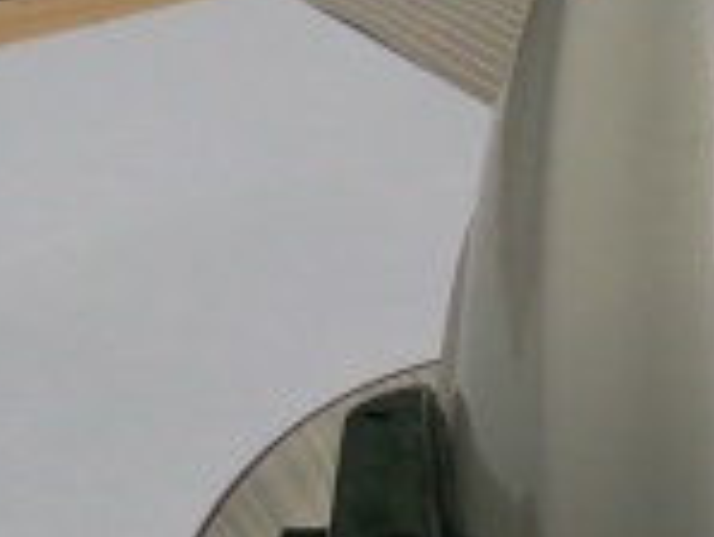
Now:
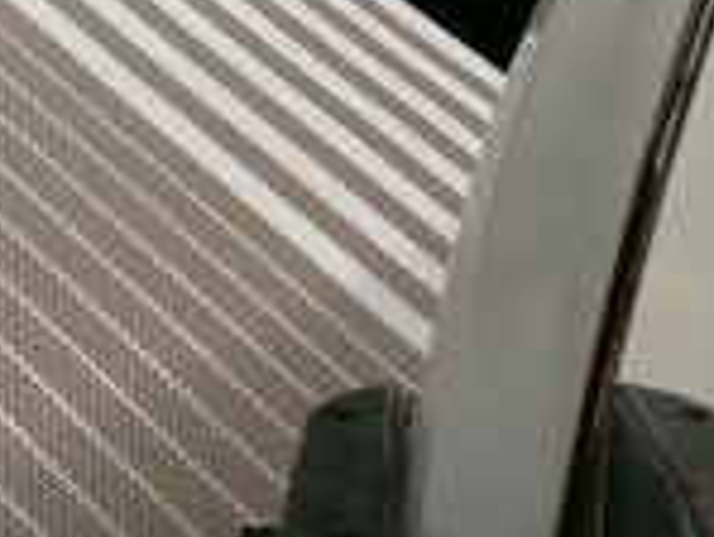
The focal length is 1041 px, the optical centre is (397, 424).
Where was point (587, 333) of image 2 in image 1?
moved
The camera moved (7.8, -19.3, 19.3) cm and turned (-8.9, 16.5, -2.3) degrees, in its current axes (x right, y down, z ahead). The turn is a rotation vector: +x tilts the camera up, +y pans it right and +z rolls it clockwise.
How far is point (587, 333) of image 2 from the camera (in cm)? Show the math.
Same point in image 1: it moved, so can't triangulate
Depth by eye ≈ 6.6 cm
